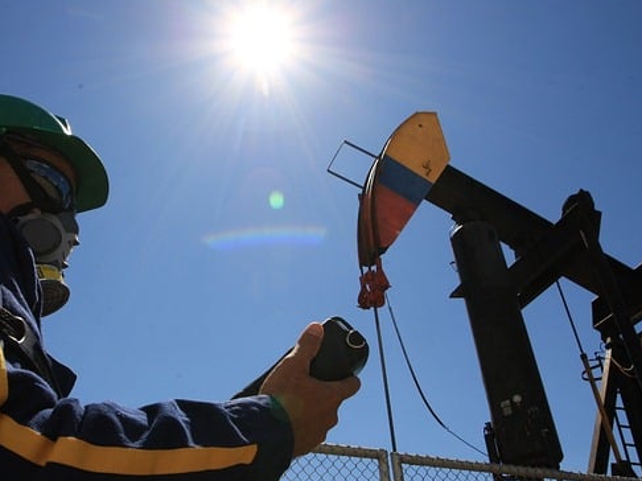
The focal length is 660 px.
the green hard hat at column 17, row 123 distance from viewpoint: 90.3cm
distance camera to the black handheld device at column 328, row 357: 63.2cm
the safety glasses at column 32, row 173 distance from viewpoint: 87.7cm
